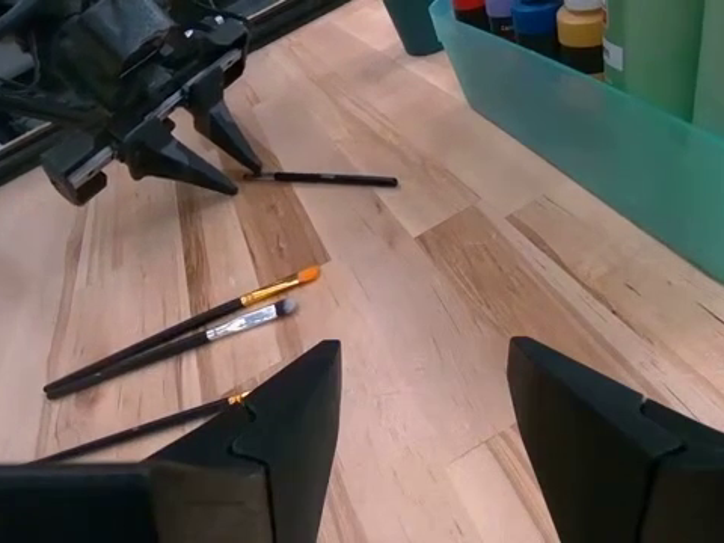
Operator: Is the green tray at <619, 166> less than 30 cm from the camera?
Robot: Yes.
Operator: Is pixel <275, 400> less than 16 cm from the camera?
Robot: Yes.
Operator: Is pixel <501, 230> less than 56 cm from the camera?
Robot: Yes.
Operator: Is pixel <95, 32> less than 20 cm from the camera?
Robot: No.
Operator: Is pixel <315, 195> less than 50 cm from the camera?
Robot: Yes.
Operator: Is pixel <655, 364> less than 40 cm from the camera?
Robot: Yes.
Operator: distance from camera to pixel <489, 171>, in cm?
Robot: 28.0 cm.
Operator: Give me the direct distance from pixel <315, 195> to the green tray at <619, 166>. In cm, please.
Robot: 19.2 cm.
